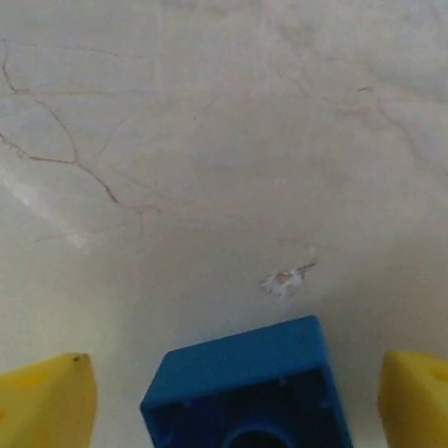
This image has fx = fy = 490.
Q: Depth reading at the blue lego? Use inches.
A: 3.2 inches.
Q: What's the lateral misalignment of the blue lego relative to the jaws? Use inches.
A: Right: 0.1 inches.
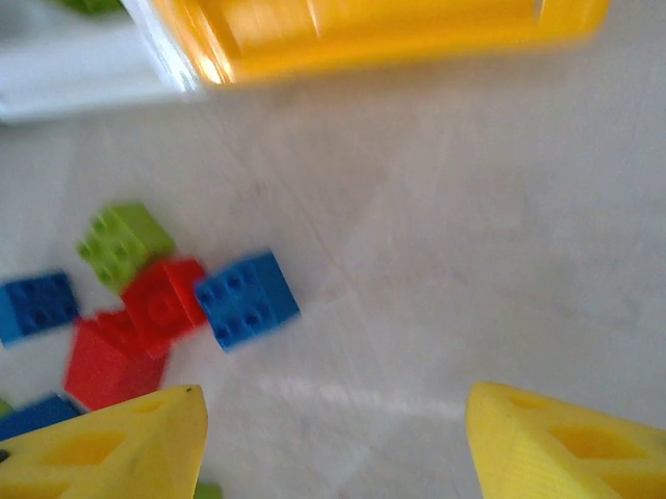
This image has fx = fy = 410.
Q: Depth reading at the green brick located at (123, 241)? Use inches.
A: 7.1 inches.
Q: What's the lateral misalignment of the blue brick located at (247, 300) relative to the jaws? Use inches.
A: Left: 1.3 inches.
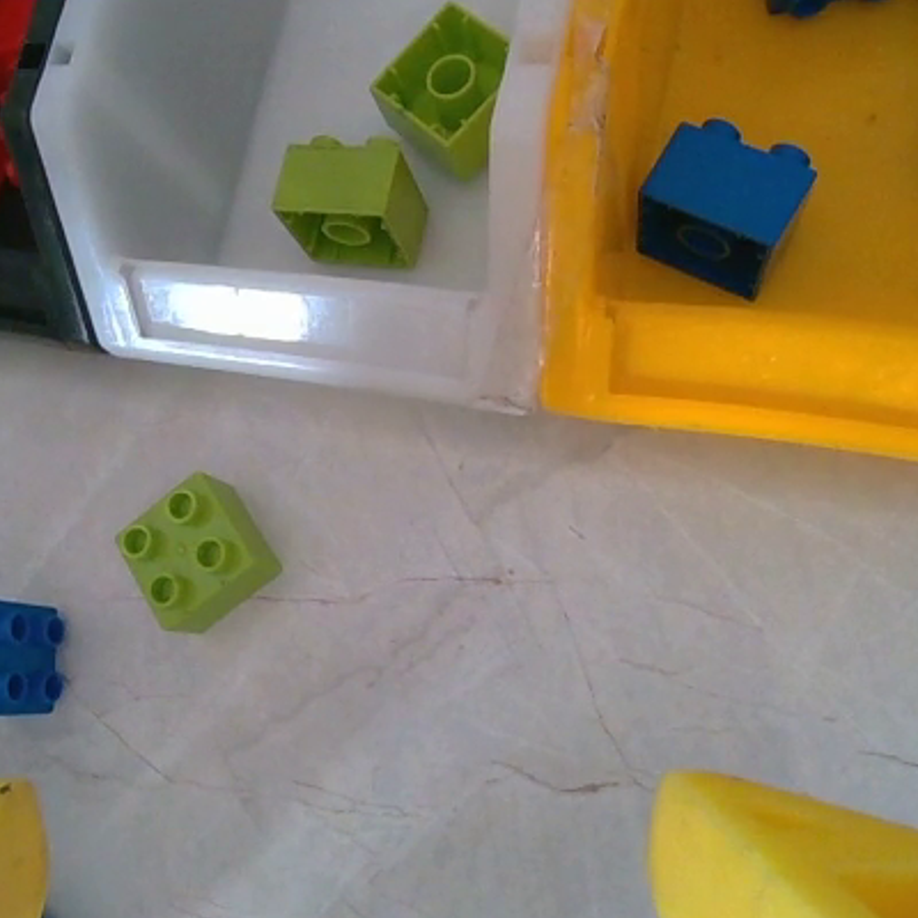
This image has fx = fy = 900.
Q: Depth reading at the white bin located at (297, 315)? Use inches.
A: 8.6 inches.
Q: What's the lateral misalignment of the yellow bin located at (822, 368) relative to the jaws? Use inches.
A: Right: 3.7 inches.
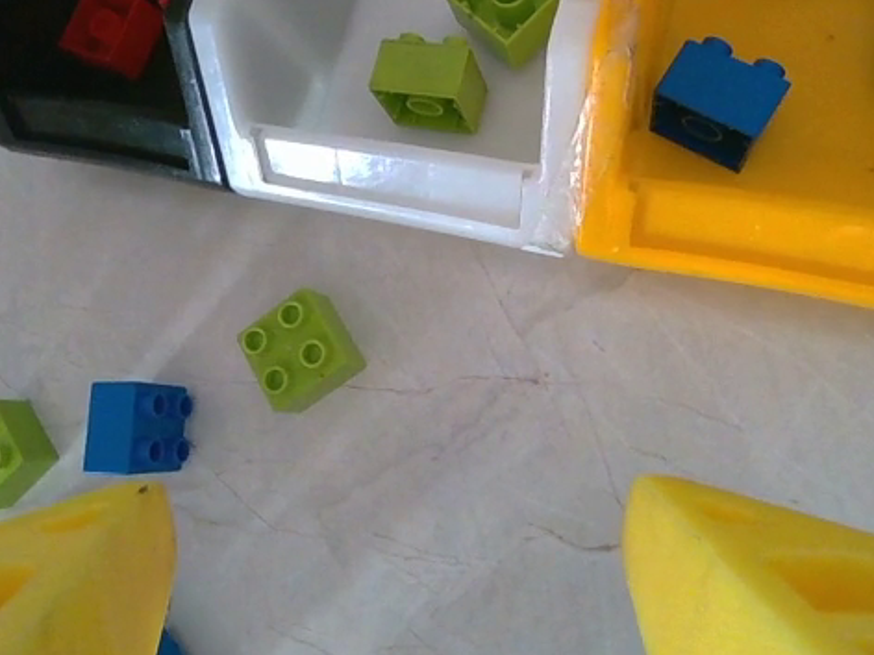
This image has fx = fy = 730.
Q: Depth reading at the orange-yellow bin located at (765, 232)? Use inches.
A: 7.4 inches.
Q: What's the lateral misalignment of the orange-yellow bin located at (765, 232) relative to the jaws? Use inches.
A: Right: 3.8 inches.
